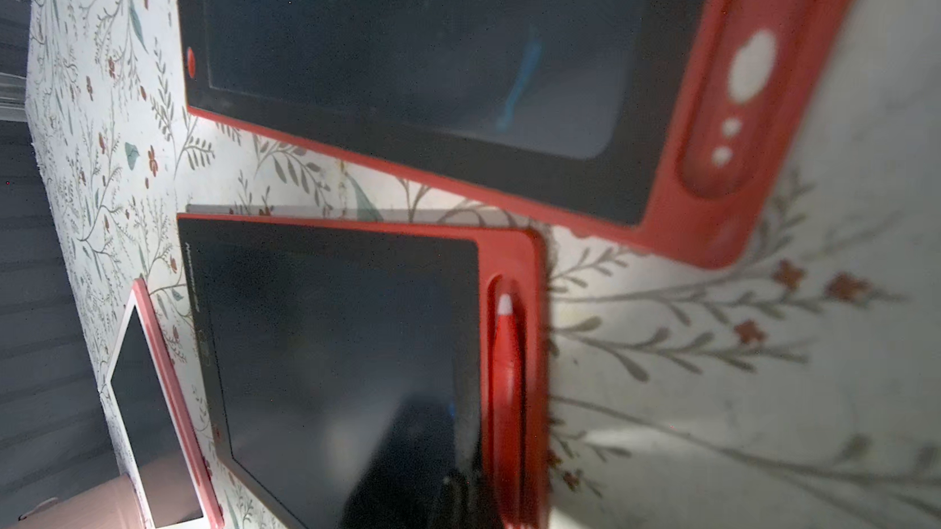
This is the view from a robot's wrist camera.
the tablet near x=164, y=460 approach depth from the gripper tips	16.6 cm
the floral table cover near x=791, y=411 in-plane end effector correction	Right 5.0 cm, up 4.3 cm
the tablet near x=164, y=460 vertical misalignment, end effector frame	Down 19.6 cm
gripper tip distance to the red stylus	2.7 cm
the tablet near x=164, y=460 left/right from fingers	Left 26.9 cm
